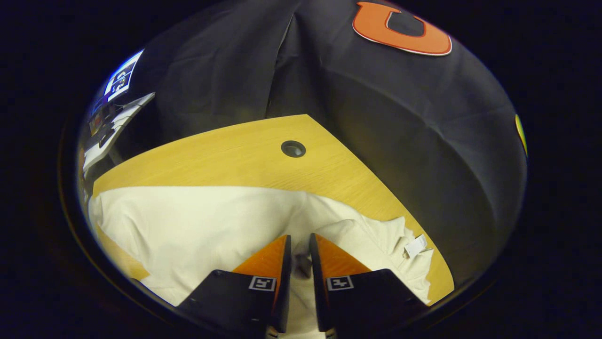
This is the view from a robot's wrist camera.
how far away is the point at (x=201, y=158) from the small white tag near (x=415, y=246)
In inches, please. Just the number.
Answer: 19.1
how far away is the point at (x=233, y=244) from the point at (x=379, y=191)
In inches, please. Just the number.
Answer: 11.7
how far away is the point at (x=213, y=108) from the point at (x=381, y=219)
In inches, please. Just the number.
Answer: 29.8
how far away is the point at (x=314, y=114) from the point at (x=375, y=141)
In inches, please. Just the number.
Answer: 8.9
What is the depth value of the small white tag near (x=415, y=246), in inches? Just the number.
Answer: 7.7
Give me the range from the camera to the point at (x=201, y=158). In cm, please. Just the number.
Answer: 26.5
